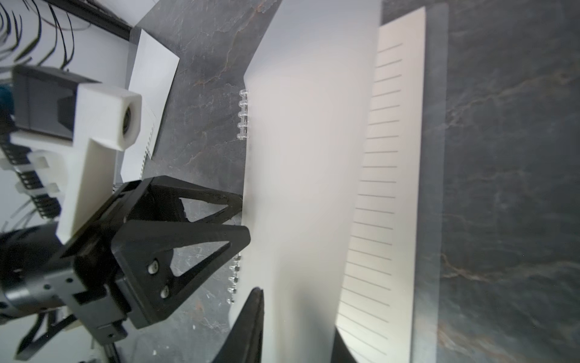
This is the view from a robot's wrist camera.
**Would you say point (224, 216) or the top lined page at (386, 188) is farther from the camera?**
That would be point (224, 216).

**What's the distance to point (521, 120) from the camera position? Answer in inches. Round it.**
It's roughly 3in from the lens.

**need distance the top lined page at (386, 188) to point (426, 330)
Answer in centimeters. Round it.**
About 7cm, straight-line.

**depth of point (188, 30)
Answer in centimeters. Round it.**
30cm or so.

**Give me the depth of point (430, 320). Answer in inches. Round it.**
Close to 4in.

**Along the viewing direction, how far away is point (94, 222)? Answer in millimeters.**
Roughly 128mm.

